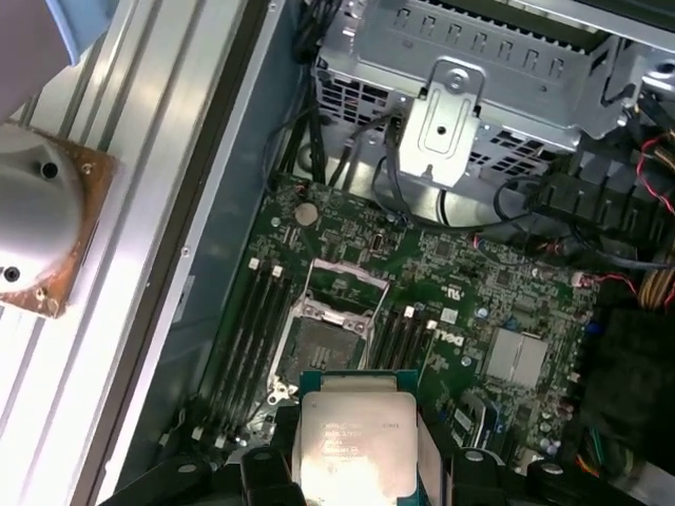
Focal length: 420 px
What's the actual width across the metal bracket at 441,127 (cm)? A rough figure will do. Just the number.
5
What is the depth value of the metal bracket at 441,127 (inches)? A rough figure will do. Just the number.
11
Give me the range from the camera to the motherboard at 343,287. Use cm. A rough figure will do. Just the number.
36
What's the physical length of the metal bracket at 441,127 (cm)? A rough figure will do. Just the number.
9
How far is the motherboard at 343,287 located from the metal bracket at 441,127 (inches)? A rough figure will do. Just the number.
6
